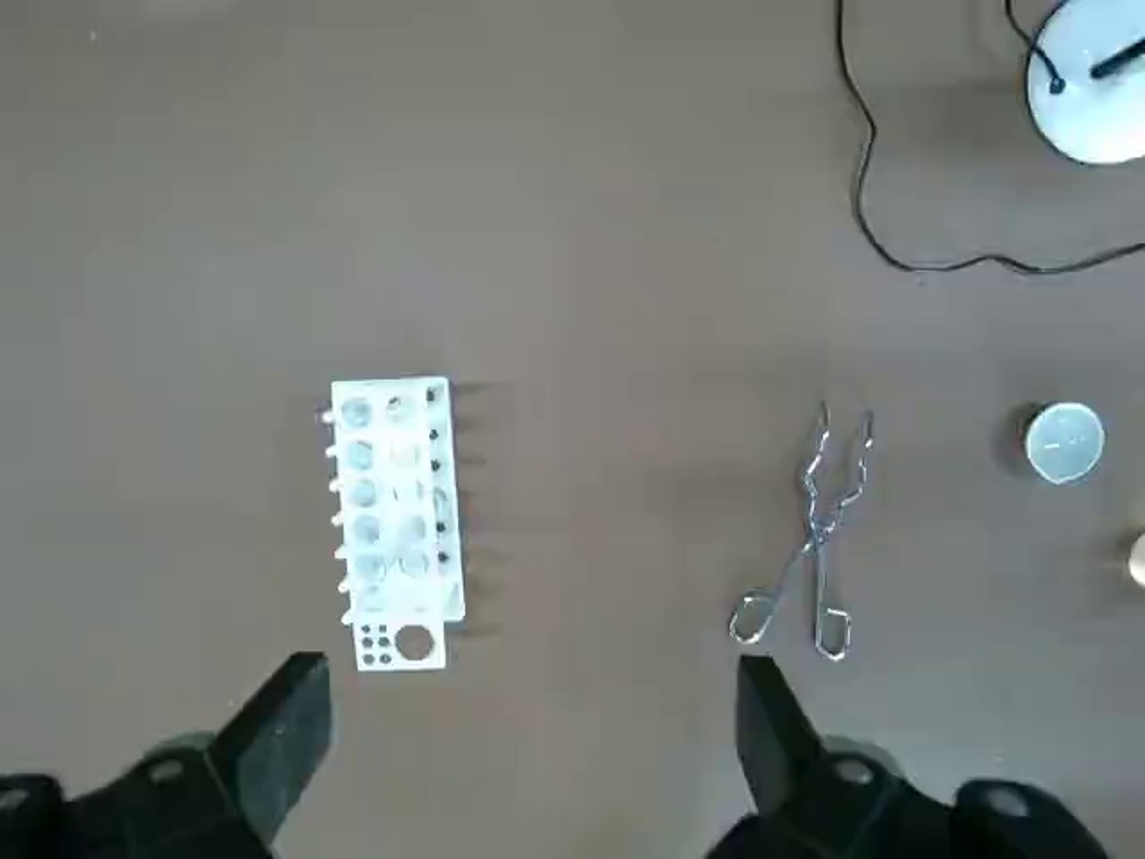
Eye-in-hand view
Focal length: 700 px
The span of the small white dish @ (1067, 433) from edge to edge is 0.07 meters.
